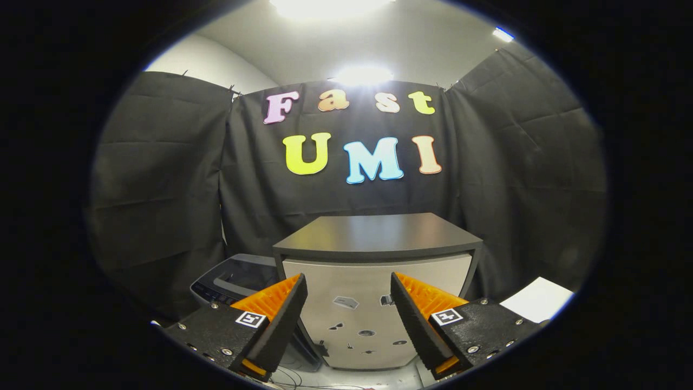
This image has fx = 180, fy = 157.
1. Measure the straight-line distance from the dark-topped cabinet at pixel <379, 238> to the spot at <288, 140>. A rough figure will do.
105 cm
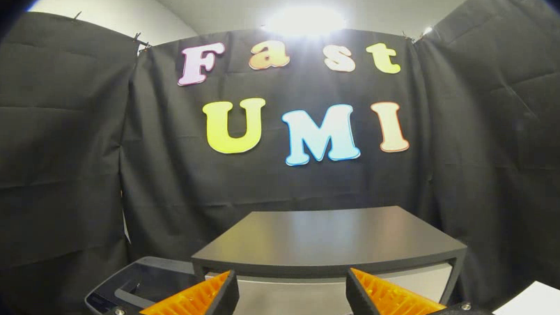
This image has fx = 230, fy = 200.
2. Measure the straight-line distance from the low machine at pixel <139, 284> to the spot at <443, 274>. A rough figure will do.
83 cm
